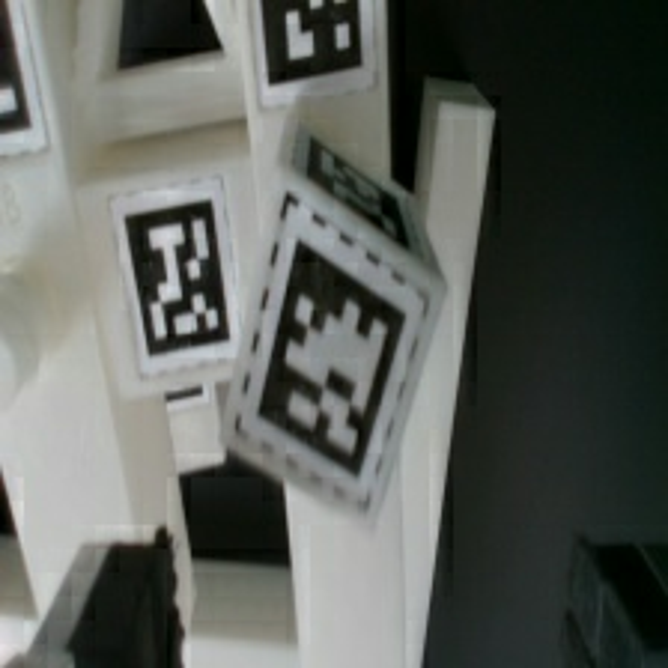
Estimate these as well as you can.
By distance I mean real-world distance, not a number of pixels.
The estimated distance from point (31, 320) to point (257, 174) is 5.2 centimetres.
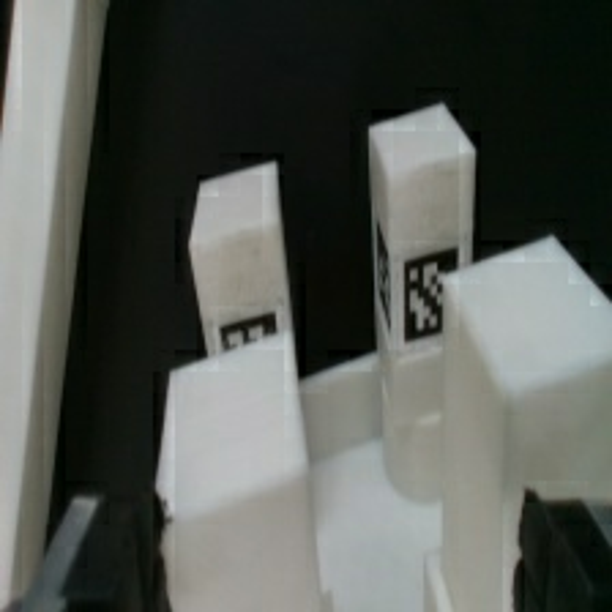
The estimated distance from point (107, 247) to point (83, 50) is 5.0 centimetres.
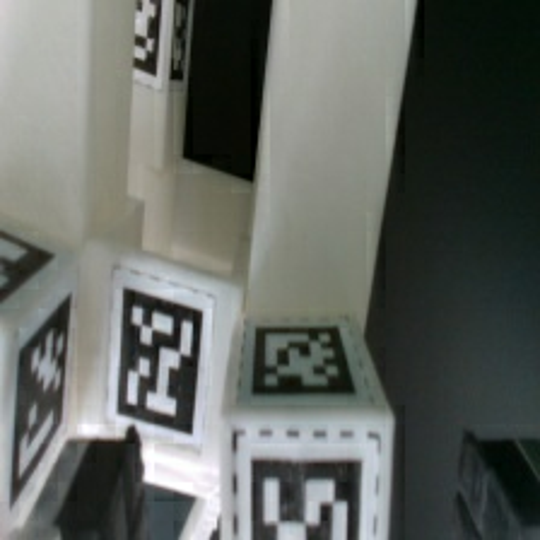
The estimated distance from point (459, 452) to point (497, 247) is 6.8 centimetres.
